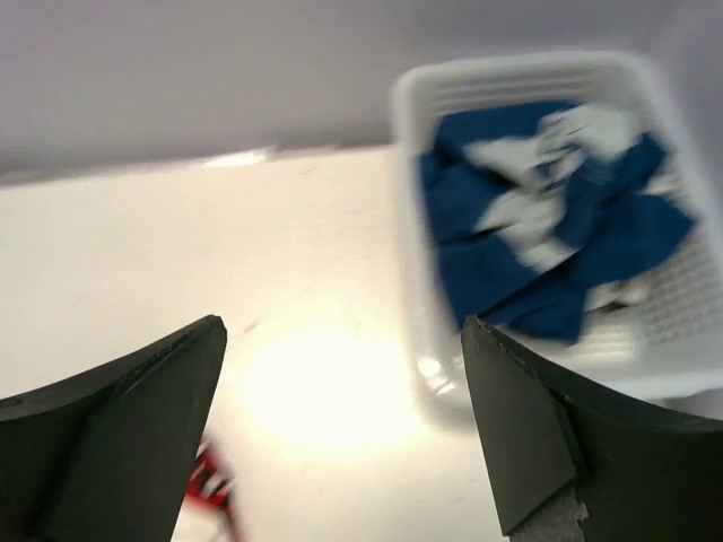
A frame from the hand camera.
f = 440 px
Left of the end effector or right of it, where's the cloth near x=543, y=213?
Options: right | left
right
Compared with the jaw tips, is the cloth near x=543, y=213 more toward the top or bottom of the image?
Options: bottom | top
top
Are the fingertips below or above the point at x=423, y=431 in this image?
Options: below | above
above
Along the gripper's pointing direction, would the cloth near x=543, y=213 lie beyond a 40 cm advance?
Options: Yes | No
No
